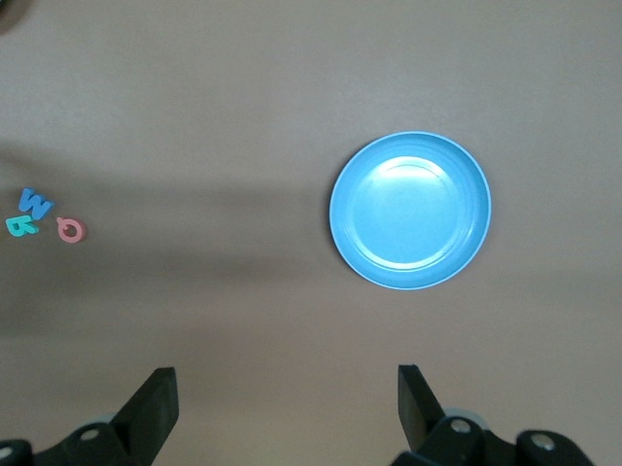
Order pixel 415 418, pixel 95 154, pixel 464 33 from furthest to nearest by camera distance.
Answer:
pixel 95 154, pixel 464 33, pixel 415 418

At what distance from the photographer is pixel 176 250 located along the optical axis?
1.653 feet

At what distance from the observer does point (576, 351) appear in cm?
52.1

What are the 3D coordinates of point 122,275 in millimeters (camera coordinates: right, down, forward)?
(-261, 56, 513)

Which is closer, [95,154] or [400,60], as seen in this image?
[400,60]

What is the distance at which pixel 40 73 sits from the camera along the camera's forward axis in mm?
460

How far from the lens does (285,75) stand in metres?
0.455

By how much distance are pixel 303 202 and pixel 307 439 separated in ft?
1.175

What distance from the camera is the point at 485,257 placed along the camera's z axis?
496mm

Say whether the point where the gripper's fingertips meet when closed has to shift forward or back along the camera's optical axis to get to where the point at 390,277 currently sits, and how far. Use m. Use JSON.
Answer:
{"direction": "forward", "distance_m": 0.325}

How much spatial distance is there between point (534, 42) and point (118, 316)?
642mm

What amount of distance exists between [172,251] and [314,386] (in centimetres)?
27.7

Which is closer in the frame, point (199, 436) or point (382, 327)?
point (382, 327)

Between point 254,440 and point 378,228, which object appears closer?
point 378,228

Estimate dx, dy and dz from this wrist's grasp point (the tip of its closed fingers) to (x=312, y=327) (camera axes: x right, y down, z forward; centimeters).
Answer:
(1.0, 7.0, 35.9)

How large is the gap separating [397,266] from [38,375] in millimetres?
545

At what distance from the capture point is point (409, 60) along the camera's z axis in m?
0.449

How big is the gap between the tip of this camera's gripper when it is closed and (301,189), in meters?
0.340

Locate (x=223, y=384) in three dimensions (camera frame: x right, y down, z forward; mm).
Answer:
(-131, 220, 546)

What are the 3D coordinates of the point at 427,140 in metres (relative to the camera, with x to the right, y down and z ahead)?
(0.138, -0.114, 0.452)

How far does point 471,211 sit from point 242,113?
12.34 inches

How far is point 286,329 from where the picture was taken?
0.525m

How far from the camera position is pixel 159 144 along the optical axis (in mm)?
475

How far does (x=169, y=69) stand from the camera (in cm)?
45.6

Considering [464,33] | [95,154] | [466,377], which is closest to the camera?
[464,33]

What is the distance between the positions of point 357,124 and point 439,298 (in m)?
0.256

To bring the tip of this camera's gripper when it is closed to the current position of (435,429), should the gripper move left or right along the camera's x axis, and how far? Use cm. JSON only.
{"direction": "right", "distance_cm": 4.6}
